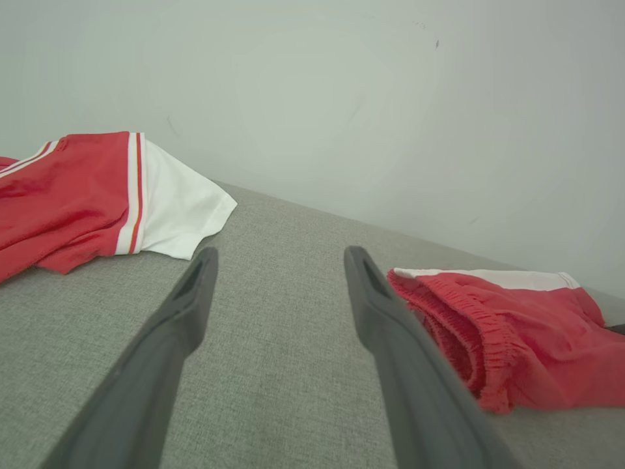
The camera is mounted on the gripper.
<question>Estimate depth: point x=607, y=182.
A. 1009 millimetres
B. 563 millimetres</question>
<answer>B</answer>
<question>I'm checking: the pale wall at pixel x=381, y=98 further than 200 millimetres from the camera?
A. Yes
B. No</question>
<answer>A</answer>
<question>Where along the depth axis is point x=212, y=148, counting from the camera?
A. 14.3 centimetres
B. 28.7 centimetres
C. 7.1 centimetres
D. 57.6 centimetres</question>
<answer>D</answer>
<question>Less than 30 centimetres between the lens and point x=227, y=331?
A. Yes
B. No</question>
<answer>A</answer>
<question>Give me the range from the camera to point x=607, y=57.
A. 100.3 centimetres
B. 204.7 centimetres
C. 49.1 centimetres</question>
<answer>C</answer>
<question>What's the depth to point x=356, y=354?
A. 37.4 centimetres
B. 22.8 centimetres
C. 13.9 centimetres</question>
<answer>B</answer>
